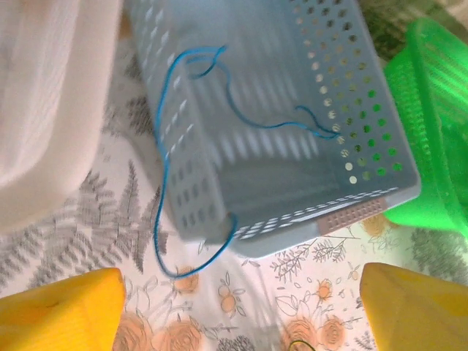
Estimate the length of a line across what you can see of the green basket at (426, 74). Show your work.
True size ~ 24.0 cm
Edges: (426, 18), (426, 227)
Apparent size = 227 - 18 = 209 px
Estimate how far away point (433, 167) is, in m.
0.257
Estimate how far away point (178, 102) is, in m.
0.162
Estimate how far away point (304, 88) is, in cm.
32.9
